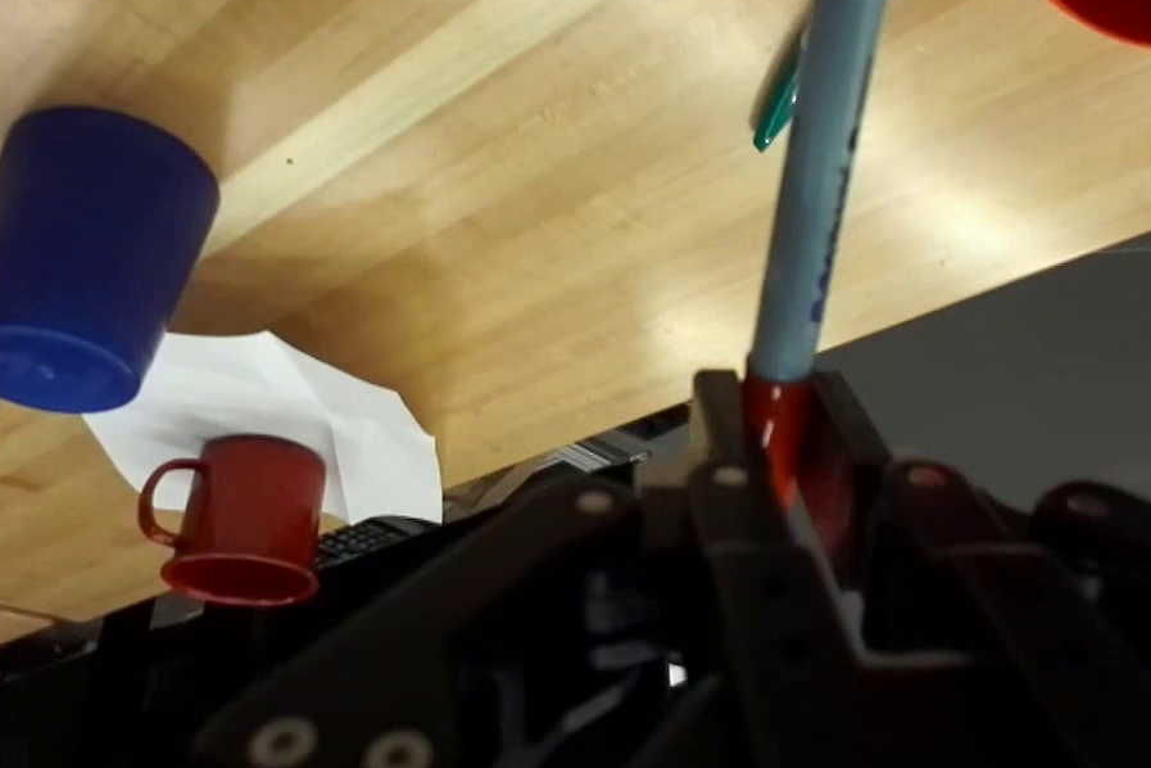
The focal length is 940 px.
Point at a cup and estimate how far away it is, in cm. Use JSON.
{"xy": [243, 545], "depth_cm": 54.3}
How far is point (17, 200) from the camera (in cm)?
34.2
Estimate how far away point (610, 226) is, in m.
0.422
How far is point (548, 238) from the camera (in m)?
0.427
